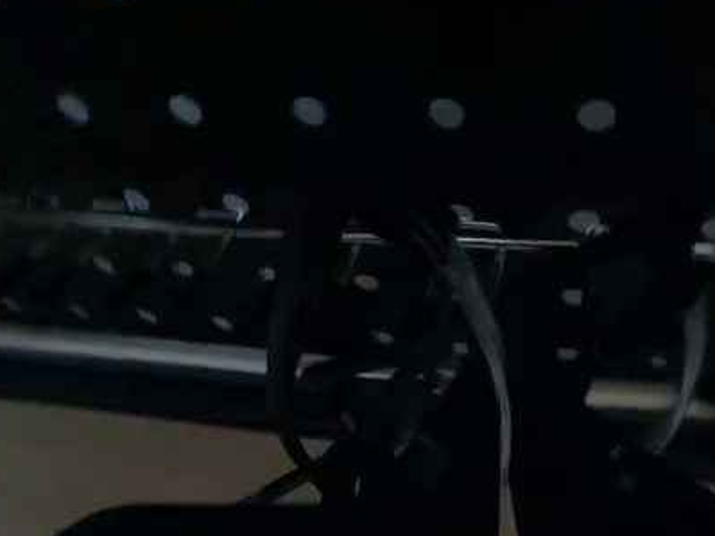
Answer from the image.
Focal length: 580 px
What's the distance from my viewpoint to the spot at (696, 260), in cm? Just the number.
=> 13.4
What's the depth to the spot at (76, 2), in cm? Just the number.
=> 12.6
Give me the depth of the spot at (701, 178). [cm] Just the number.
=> 11.6
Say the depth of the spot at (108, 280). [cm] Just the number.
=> 21.1
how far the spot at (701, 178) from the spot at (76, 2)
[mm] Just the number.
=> 134
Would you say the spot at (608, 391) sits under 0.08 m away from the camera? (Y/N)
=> N
